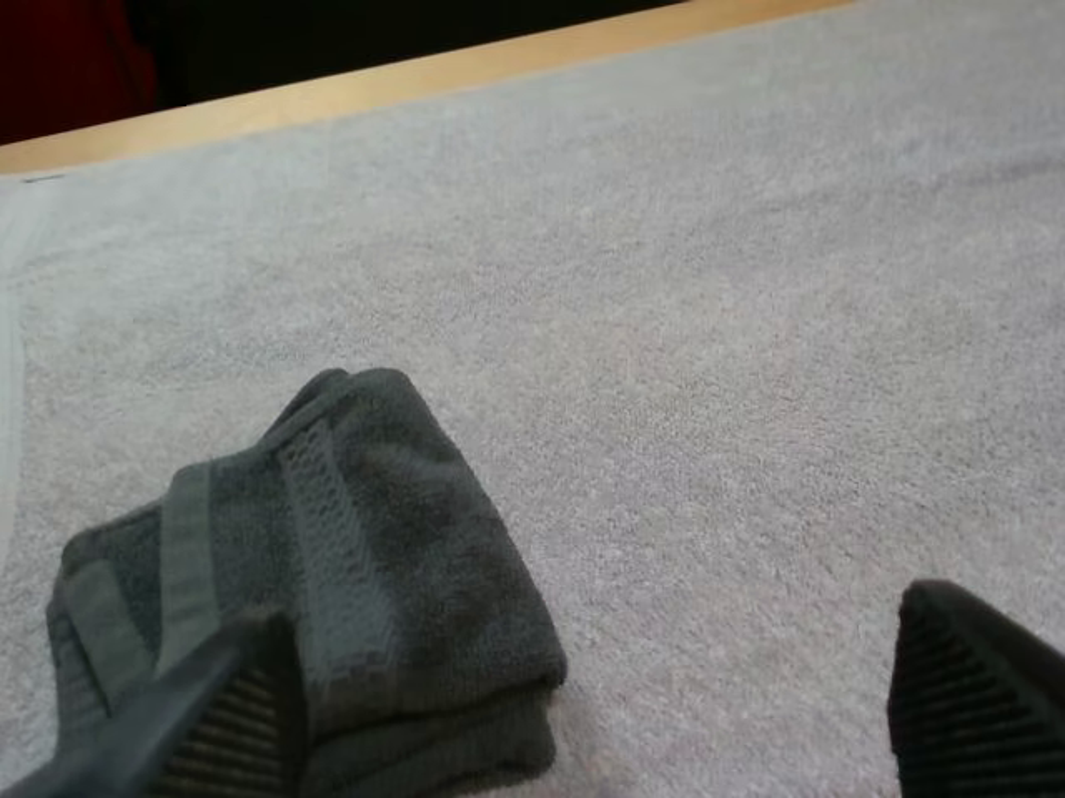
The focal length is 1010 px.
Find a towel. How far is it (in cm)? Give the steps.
Position in the image: (353, 522)
Endpoints: (49, 609), (526, 570)
Span in the image = sqrt((526 - 49)^2 + (609 - 570)^2) = 479 px
Real span ≈ 17.3 cm
Distance = focal length * real span / span in the image = 1010 * 17.3 / 479 = 36.5 cm
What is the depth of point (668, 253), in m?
0.505
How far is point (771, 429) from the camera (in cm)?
41.4
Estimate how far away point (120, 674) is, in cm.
32.2
